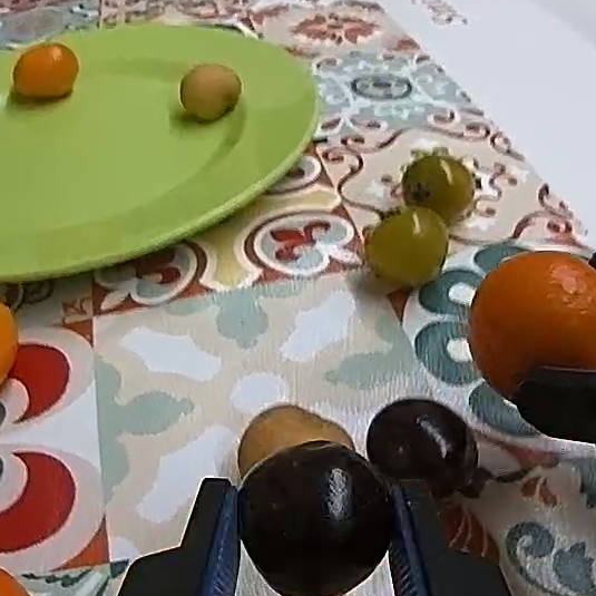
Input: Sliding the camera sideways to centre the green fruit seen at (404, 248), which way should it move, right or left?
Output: right
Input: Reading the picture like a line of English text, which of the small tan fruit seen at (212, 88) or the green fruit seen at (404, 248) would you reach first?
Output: the small tan fruit
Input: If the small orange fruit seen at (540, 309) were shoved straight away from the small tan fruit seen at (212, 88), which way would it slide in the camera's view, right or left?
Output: right
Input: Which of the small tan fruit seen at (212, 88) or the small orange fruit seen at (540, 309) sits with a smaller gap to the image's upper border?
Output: the small tan fruit
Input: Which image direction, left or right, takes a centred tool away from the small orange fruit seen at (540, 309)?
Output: left
